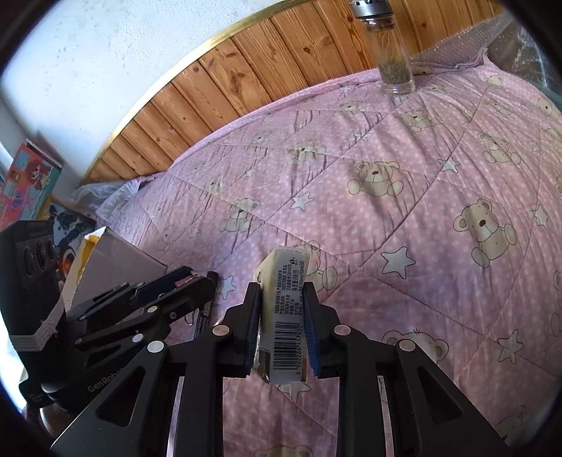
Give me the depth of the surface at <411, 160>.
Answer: 19.8 centimeters.
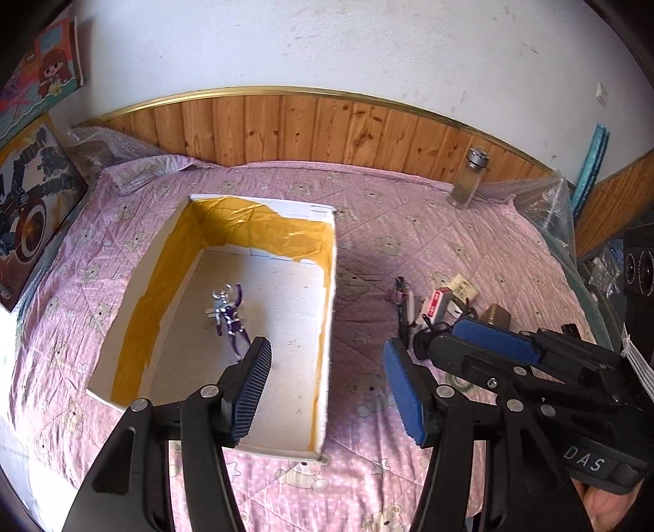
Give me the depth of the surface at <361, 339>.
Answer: 35.2 centimeters.
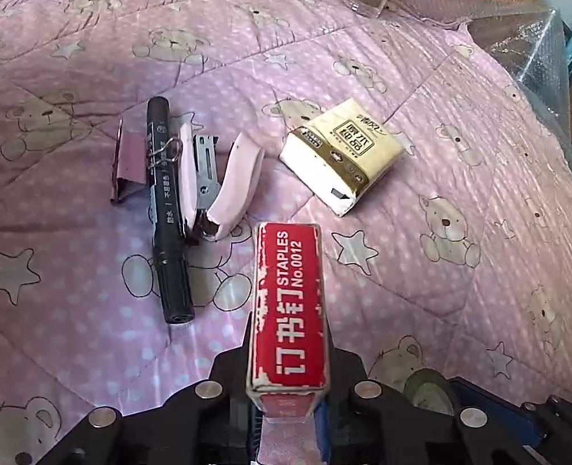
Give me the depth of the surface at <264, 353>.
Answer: 7.1 centimeters.
